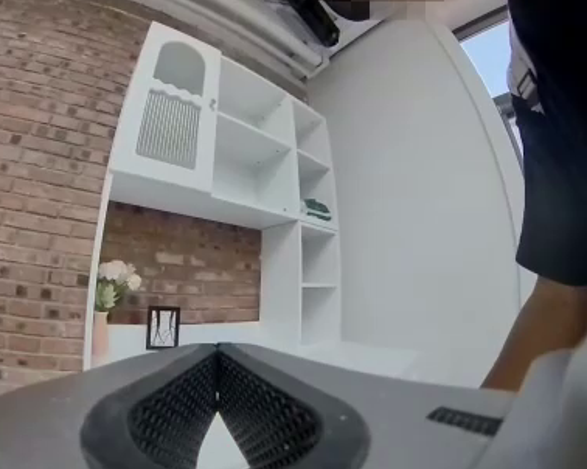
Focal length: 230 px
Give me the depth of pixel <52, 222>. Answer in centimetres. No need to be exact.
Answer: Approximately 51 centimeters
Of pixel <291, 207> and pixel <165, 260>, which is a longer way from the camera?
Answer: Pixel <291, 207>
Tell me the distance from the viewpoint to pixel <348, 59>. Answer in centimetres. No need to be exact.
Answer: Approximately 163 centimeters
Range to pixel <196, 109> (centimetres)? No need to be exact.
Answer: Approximately 67 centimeters
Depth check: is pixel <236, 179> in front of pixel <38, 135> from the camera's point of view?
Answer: No
